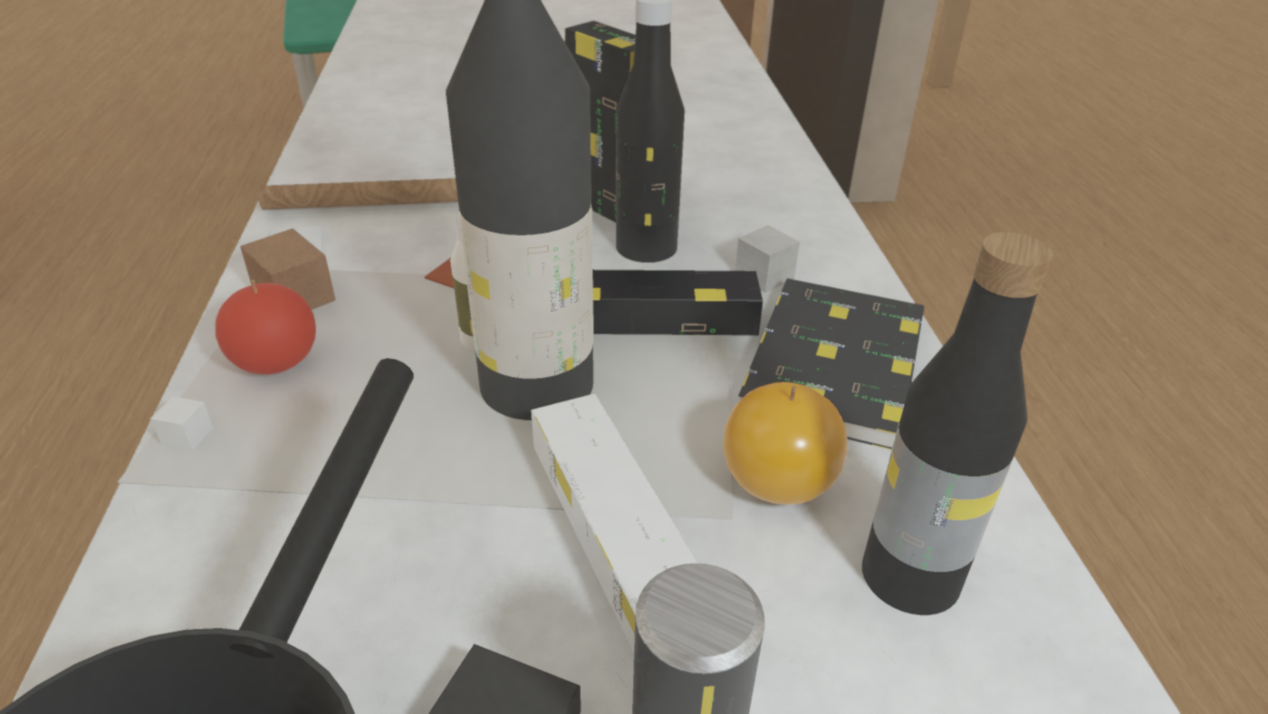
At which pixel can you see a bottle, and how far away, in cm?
(649,143), 75.4 cm

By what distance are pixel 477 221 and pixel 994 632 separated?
1.300 ft

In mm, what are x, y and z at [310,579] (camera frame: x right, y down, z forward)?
(-153, 105, 416)

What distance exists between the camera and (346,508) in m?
0.443

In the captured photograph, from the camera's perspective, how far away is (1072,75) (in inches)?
132.86

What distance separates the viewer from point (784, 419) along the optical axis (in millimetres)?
543

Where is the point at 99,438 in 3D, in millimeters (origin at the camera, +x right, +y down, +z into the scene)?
(-1024, 155, 1680)

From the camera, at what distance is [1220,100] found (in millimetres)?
3197

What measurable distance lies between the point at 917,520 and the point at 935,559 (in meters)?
0.029

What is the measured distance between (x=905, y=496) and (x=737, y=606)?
15.9cm

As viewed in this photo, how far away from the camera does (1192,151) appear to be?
282.9cm

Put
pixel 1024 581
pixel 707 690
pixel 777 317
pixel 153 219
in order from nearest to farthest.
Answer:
pixel 707 690, pixel 1024 581, pixel 777 317, pixel 153 219

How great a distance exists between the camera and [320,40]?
84.36 inches

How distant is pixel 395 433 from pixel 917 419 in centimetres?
36.6

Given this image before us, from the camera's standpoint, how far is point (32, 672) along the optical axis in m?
0.477

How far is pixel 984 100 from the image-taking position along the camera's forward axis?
10.353ft

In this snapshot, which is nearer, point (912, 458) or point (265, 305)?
point (912, 458)

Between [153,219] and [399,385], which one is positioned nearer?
[399,385]
